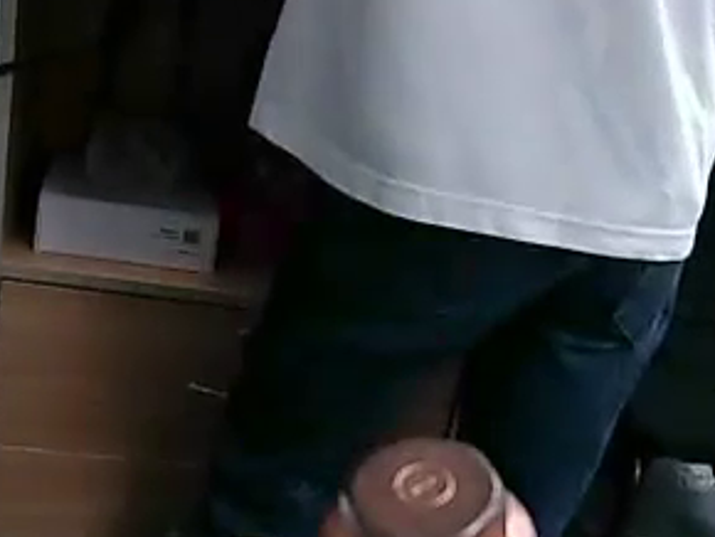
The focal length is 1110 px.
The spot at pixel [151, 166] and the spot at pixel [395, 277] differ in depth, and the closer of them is the spot at pixel [395, 277].
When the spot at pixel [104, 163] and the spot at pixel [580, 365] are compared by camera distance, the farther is the spot at pixel [104, 163].
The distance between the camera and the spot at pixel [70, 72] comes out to 1.5 meters.
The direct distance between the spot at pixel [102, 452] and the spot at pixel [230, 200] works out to 0.4 meters.
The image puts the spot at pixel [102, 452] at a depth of 1.4 meters.
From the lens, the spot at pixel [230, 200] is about 1.5 meters away.
